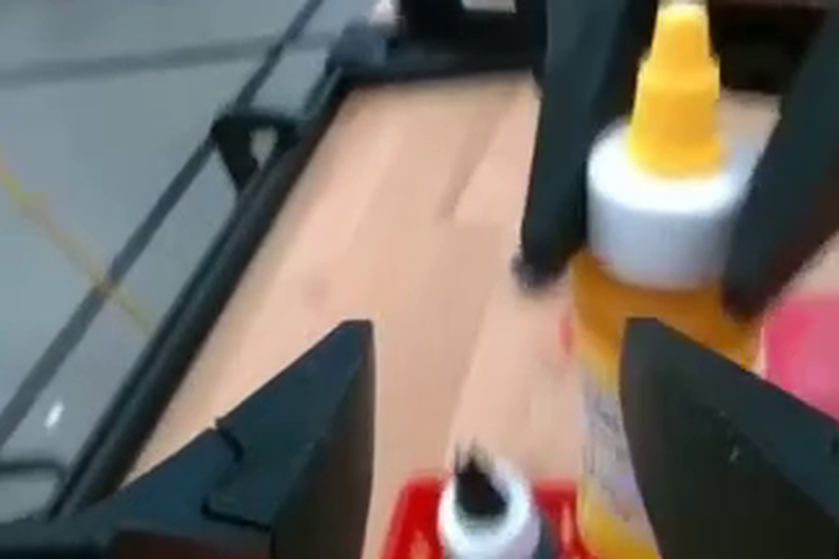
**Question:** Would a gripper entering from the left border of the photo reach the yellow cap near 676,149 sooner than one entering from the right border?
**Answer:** No

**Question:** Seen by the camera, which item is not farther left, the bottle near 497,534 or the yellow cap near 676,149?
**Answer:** The yellow cap

